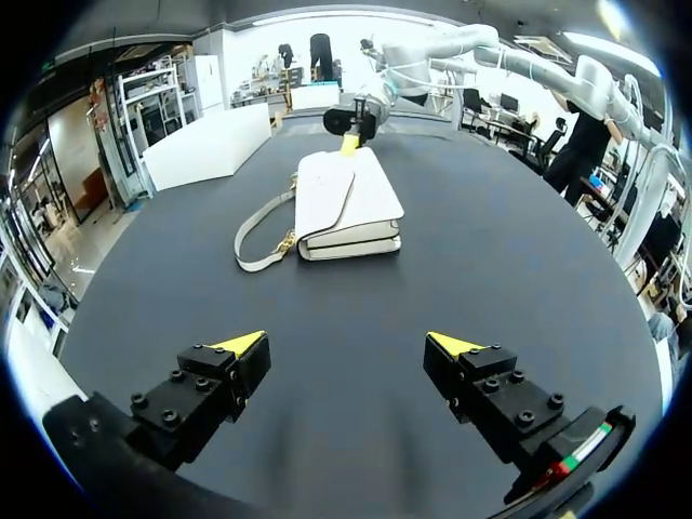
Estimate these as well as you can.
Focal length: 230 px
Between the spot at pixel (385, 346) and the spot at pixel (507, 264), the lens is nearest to the spot at pixel (385, 346).
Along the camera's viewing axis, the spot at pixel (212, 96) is 332.9 centimetres out.
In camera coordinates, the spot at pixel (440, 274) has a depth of 28.7 centimetres.
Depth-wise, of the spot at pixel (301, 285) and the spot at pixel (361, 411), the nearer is the spot at pixel (361, 411).
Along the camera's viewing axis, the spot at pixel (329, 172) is 34.6 centimetres out.
